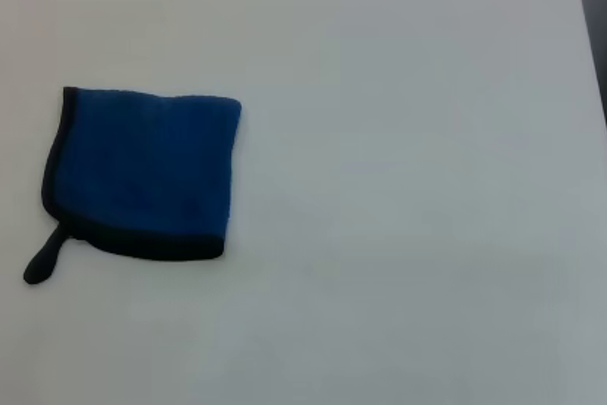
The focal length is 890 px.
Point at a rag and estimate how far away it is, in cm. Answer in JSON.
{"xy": [143, 171], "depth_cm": 56.1}
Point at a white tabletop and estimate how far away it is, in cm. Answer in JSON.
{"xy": [354, 386], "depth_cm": 50.5}
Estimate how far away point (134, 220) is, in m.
0.543
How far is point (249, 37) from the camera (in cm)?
63.1
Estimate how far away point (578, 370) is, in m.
0.518
